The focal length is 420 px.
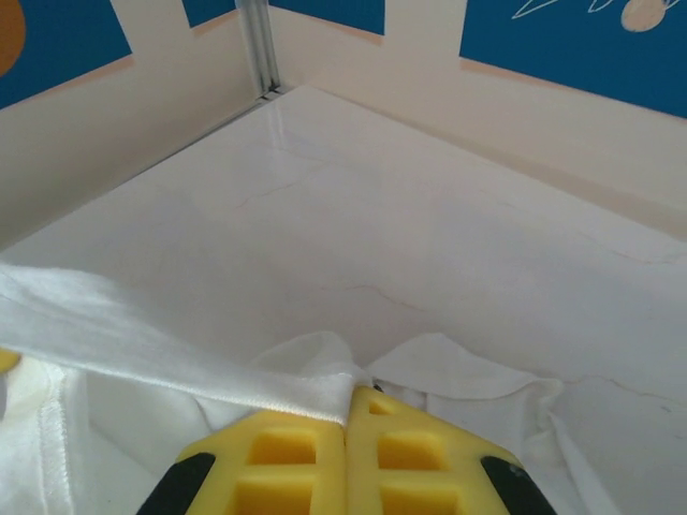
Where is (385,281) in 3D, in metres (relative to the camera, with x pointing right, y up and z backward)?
(0.050, -0.027, -0.479)

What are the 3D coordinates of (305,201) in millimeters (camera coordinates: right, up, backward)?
(-49, 77, -576)

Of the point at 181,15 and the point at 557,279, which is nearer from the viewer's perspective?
the point at 557,279

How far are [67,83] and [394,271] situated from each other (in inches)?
20.40

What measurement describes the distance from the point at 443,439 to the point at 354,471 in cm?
1.7

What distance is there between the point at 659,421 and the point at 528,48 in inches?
16.36

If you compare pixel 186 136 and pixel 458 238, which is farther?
pixel 186 136

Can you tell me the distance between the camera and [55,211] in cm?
64.1

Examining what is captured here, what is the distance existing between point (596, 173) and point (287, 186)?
40.6 centimetres

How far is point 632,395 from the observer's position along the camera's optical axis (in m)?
0.379

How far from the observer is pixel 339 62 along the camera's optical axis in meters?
0.703

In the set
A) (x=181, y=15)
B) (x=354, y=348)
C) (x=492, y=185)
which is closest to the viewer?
(x=354, y=348)

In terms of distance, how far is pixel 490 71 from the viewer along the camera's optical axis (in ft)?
1.781

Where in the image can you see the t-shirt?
(161,354)

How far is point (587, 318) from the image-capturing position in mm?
432

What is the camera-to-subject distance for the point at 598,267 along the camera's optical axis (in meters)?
0.473

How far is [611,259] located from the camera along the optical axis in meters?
0.480

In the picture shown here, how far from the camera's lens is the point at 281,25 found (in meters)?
0.739
